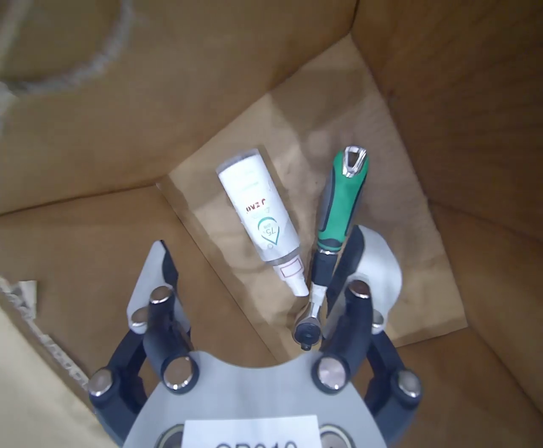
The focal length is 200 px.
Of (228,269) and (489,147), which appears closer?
(489,147)

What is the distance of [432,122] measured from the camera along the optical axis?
0.115m

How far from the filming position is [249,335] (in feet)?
0.798

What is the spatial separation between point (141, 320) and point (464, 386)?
27.5 cm

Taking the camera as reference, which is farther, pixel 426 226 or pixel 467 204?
pixel 426 226

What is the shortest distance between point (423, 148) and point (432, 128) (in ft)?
0.076

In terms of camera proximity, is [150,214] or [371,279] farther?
[150,214]

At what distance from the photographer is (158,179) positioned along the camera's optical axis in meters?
0.214

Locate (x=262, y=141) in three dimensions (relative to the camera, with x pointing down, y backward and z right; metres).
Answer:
(-0.071, -0.187, -0.006)

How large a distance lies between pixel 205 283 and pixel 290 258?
0.100 m

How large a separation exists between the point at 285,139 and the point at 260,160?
0.033m

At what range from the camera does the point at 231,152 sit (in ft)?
0.646

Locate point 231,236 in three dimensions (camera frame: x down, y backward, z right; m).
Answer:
(0.020, -0.222, -0.041)

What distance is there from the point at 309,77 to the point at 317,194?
0.320 ft

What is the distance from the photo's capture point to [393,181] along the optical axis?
6.89 inches

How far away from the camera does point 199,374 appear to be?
0.197ft

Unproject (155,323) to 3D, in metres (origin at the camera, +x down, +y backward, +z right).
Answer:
(0.037, -0.071, -0.040)

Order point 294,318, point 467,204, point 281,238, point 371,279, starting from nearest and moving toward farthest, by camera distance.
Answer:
point 371,279
point 467,204
point 281,238
point 294,318

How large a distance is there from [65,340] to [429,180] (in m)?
0.261

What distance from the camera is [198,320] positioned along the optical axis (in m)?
0.192

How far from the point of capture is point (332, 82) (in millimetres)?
161

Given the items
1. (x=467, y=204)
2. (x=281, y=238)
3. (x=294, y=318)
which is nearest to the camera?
(x=467, y=204)

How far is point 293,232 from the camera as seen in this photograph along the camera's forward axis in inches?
7.41
